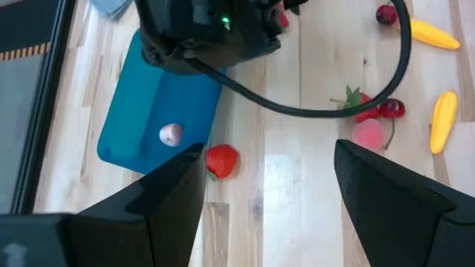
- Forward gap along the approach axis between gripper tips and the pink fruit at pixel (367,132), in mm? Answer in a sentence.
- The forward distance from the fingertips along the tool axis to the pink fruit at pixel (367,132) is 185 millimetres.
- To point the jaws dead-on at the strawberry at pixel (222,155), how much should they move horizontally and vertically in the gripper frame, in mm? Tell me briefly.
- You'd move 33 millimetres left and 129 millimetres down.
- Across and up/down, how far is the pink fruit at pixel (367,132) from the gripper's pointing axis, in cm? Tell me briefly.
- It's 11.9 centimetres right and 8.0 centimetres down.
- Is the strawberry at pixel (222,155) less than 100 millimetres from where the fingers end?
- No
